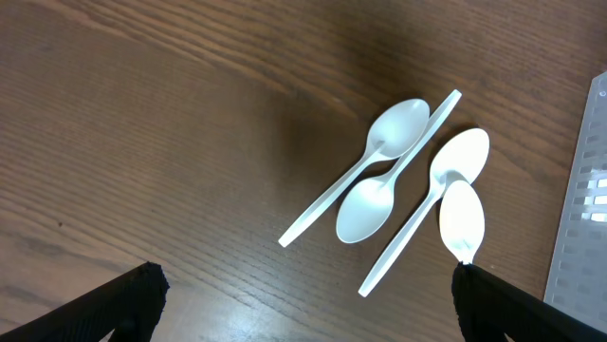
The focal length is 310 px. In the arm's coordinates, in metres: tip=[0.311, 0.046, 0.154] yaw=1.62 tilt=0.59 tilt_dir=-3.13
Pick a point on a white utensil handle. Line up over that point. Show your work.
White utensil handle: pixel (396, 245)
Where the gripper would land: (298, 238)
Error right in the picture ~ 0.082 m
Error up in the picture ~ -0.005 m
Picture right, in the arm's axes = (cos(yaw), sin(yaw)) = (cos(1.62), sin(1.62)) = (-0.049, 0.999)
Picture up, in the arm's axes = (-sin(yaw), cos(yaw)) = (-0.999, -0.049)
Move = error right * picture right + error up * picture up = 0.082 * (-0.049, 0.999) + (-0.005) * (-0.999, -0.049) = (0.001, 0.082) m
Target = tip + move = (0.311, 0.046) + (0.001, 0.082) = (0.312, 0.128) m
Distance to move = sqrt(0.001**2 + 0.082**2) = 0.082 m
Lined up already (within 0.02 m)? 0.082 >= 0.02, so no
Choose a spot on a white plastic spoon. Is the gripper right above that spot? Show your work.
White plastic spoon: pixel (462, 215)
Where the gripper would land: (298, 238)
Error right in the picture ~ 0.134 m
Error up in the picture ~ 0.019 m
Picture right, in the arm's axes = (cos(yaw), sin(yaw)) = (cos(1.62), sin(1.62)) = (-0.049, 0.999)
Picture up, in the arm's axes = (-sin(yaw), cos(yaw)) = (-0.999, -0.049)
Move = error right * picture right + error up * picture up = 0.134 * (-0.049, 0.999) + 0.019 * (-0.999, -0.049) = (-0.026, 0.133) m
Target = tip + move = (0.311, 0.046) + (-0.026, 0.133) = (0.285, 0.179) m
Distance to move = sqrt((-0.026)**2 + 0.133**2) = 0.136 m
Lined up (within 0.02 m)? 0.136 >= 0.02, so no
